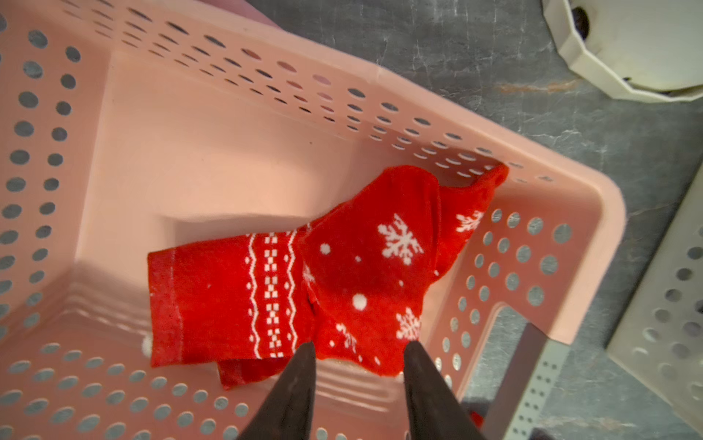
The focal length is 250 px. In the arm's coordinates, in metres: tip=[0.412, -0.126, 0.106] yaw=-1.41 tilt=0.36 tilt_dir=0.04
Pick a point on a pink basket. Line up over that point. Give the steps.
Pink basket: at (593, 244)
Going straight down, the gripper lands at: (352, 315)
Offset right in the image ≈ 0.097 m
Offset up in the image ≈ 0.039 m
Image right, in the arm's axes = (cos(yaw), sin(yaw)) = (cos(-1.41), sin(-1.41)) = (0.160, -0.987)
Image up, in the arm's axes = (-sin(yaw), cos(yaw)) = (0.987, 0.160)
Move = offset right × image right + offset up × image up = 0.097 × (0.160, -0.987) + 0.039 × (0.987, 0.160) = (0.054, -0.089) m
Goal = tip + move = (0.412, -0.126) + (0.054, -0.089) = (0.466, -0.215) m
Length of the move = √(0.054² + (-0.089)²) = 0.104 m
Lined up already (within 0.02 m)? 0.104 ≥ 0.02, so no
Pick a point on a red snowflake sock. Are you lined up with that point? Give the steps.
Red snowflake sock: at (342, 274)
Going straight down, the gripper lands at: (352, 315)
Offset right in the image ≈ -0.004 m
Offset up in the image ≈ 0.019 m
Image right, in the arm's axes = (cos(yaw), sin(yaw)) = (cos(-1.41), sin(-1.41)) = (0.160, -0.987)
Image up, in the arm's axes = (-sin(yaw), cos(yaw)) = (0.987, 0.160)
Move = offset right × image right + offset up × image up = -0.004 × (0.160, -0.987) + 0.019 × (0.987, 0.160) = (0.018, 0.007) m
Goal = tip + move = (0.412, -0.126) + (0.018, 0.007) = (0.430, -0.119) m
Length of the move = √(0.018² + 0.007²) = 0.019 m
Lined up (within 0.02 m)? 0.019 < 0.02, so yes
